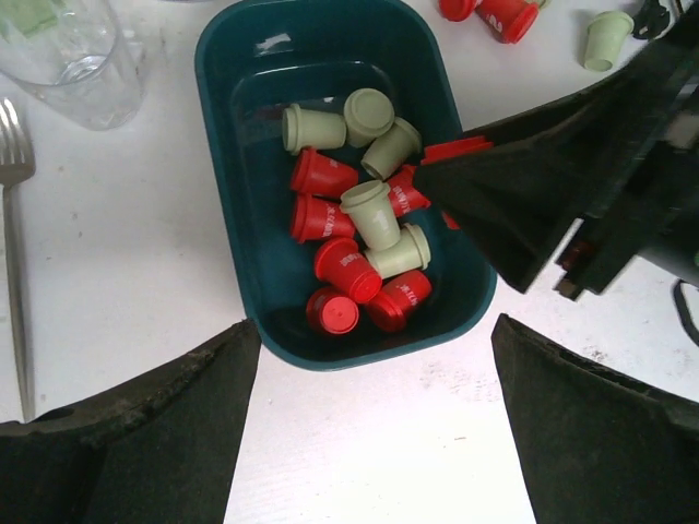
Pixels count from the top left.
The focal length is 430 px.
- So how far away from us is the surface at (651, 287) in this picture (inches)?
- I'd estimate 14.7 in.
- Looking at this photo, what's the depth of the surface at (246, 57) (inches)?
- About 11.9 in from the camera.
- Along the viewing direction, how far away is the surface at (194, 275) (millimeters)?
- 307 mm or so.
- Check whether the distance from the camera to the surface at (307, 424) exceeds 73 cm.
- No
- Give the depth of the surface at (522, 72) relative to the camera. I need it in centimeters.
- Depth: 37.8 cm.
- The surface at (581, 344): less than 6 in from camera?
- No
